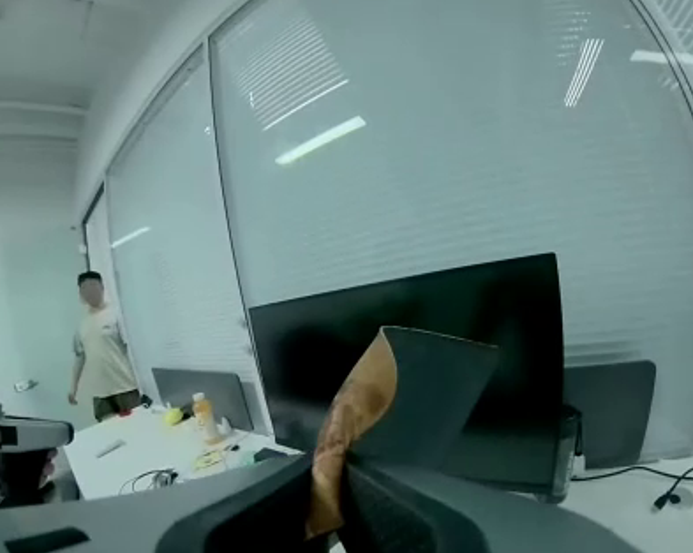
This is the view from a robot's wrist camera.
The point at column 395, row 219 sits 60.3 cm from the camera.
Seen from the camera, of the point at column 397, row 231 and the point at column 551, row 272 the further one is the point at column 397, row 231.
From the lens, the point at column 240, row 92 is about 82.7 cm away.
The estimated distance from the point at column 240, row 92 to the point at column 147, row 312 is 113.4 cm.
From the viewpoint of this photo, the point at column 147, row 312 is 119.8 cm away.
